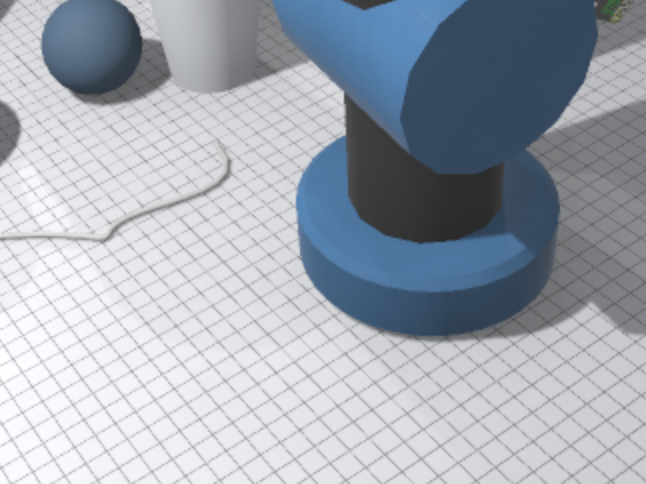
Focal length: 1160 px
Need depth of the surface at (507,165) from the camera. I need it in centimeters. Leave out the unit.

53.5

depth of the surface at (119,317)
I need it in centimeters. Leave out the unit.

52.4

Is the surface at (407,29) further away from the camera than the surface at (331,133)?

no

